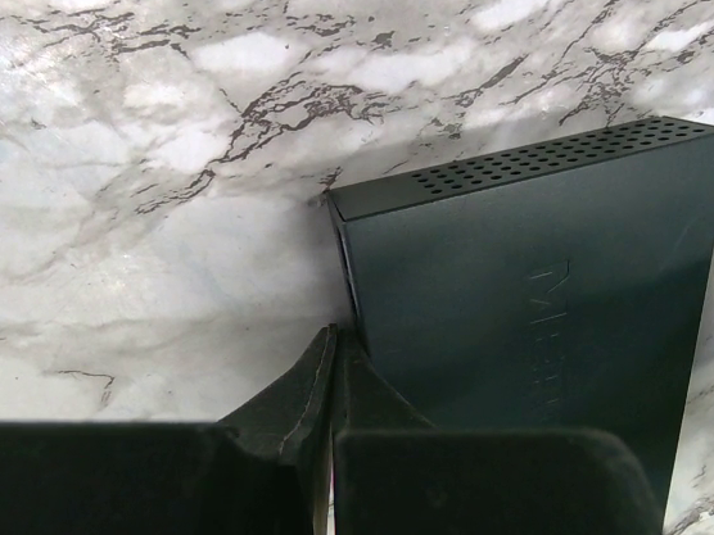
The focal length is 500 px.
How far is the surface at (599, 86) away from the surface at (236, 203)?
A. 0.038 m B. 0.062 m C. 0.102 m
C
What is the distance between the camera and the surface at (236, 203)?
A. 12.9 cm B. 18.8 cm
A
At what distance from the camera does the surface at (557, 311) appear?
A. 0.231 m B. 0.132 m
B
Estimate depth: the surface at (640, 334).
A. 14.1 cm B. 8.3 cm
A
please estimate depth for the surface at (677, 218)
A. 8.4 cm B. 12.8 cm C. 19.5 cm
B
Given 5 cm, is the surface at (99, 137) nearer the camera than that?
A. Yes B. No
B
